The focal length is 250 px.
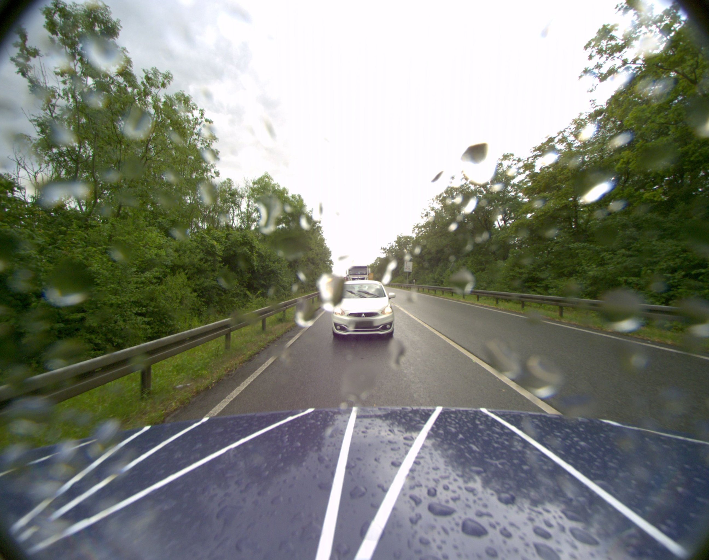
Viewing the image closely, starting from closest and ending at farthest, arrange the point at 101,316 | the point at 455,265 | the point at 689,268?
the point at 101,316
the point at 689,268
the point at 455,265

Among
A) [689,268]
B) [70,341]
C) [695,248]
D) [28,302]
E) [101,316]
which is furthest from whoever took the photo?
[689,268]

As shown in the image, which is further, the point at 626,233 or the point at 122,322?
the point at 626,233

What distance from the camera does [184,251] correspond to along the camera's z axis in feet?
30.9

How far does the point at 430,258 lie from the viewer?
35.4 meters

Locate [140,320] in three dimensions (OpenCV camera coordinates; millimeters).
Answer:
(-6297, 1116, 7288)

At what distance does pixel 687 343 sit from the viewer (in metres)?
5.85

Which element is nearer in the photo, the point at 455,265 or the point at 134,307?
the point at 134,307

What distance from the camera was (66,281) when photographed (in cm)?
531

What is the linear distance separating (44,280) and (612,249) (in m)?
17.1

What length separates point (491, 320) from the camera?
900 cm

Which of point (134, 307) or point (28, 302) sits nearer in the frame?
point (28, 302)

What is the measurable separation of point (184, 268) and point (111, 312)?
4.53 metres

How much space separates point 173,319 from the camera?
7983mm

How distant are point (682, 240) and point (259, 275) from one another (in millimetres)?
18471

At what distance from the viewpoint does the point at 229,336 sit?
509 cm

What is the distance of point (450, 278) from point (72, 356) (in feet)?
81.8

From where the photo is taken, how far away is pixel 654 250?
8138 millimetres

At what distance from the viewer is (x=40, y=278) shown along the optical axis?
15.7 ft

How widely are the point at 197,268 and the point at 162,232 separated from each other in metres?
4.33

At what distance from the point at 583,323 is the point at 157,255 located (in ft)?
45.8

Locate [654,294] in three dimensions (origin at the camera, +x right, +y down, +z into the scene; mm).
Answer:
(9510, 363, 7935)

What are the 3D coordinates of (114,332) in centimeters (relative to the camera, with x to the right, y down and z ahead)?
(-551, 113, 569)
